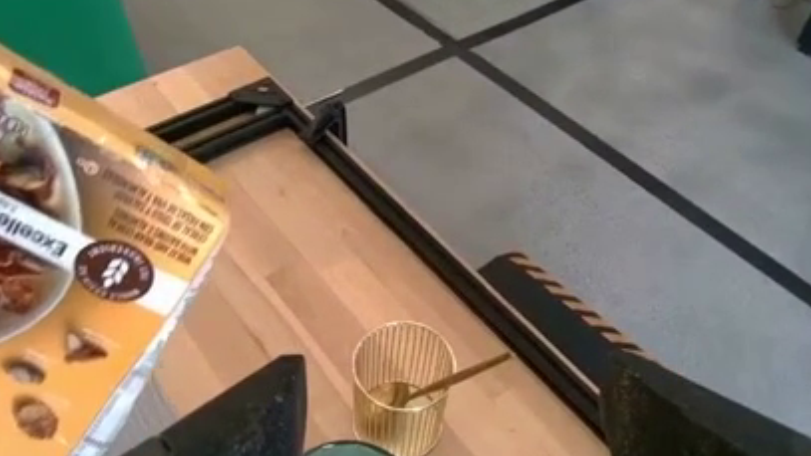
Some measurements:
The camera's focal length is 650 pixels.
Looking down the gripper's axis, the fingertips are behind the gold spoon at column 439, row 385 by 0.34 m.
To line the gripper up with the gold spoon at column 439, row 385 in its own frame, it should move 0.03 m to the right and 0.20 m down.
